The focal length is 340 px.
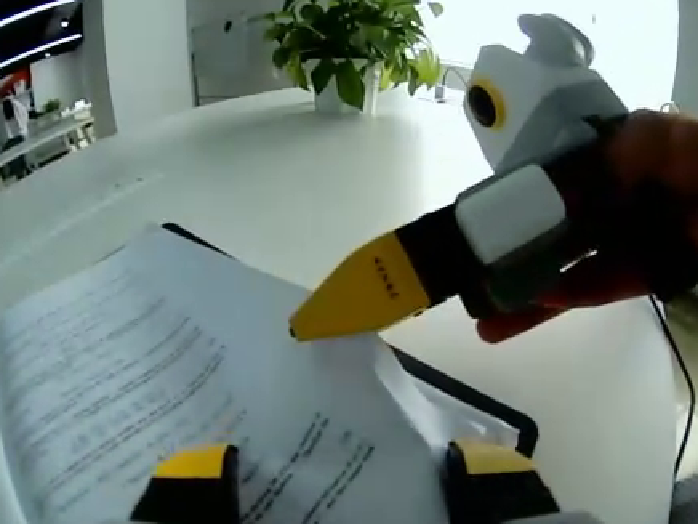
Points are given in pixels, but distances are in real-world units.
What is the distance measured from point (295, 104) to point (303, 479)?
87.3 centimetres

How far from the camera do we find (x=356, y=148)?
1.508 ft

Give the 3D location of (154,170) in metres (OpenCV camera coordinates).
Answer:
(-0.274, -0.136, 0.413)

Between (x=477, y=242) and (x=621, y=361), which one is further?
(x=621, y=361)

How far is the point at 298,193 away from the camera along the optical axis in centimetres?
32.4

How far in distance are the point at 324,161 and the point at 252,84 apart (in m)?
2.85

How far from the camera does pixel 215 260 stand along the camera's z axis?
22.1 cm

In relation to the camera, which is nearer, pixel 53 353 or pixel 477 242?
pixel 477 242

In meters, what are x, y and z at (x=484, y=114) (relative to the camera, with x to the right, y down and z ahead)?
(0.068, -0.075, 0.150)

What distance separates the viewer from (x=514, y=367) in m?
0.16

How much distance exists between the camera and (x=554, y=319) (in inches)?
7.32

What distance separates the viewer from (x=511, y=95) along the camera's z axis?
12.7cm

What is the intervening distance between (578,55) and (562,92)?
0.03 metres

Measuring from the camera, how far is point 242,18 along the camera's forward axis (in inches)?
91.13

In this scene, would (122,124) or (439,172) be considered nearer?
(439,172)

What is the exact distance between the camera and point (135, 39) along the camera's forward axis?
1.75 m

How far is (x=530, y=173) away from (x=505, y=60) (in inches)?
2.86
